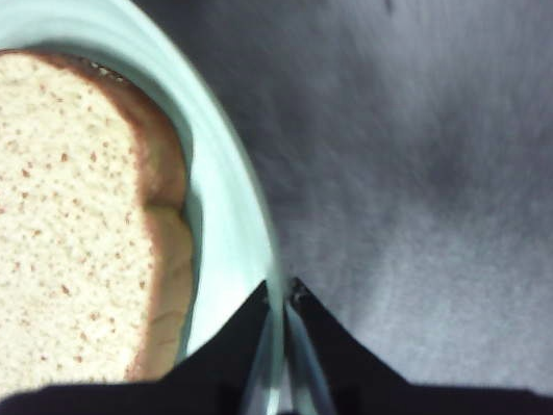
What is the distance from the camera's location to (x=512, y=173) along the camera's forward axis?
155 millimetres

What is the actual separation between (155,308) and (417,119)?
111 millimetres

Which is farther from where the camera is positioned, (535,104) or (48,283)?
(48,283)

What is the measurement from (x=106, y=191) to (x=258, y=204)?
0.206ft

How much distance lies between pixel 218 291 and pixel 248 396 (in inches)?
3.52

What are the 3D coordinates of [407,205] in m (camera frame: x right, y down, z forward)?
(0.047, -0.001, 0.167)

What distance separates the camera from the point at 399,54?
0.17 meters

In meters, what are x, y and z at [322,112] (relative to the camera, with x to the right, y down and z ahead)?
(0.017, -0.036, 0.177)

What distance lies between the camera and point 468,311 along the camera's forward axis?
0.531ft

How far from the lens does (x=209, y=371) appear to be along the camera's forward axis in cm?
8.3

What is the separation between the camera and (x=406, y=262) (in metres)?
0.17

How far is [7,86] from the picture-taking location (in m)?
0.17

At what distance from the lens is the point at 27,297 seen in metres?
0.18

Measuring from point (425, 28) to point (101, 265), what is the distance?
0.14m

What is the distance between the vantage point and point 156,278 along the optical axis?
15.5 cm

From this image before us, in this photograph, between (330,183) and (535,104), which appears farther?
(330,183)

